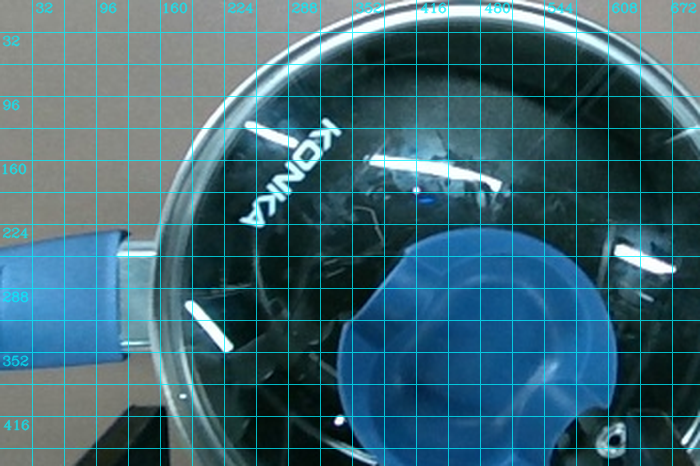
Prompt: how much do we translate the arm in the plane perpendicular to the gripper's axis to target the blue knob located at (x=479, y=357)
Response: right by 1.7 cm, then up by 1.1 cm

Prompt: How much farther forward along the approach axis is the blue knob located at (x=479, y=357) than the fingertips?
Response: 1.0 cm

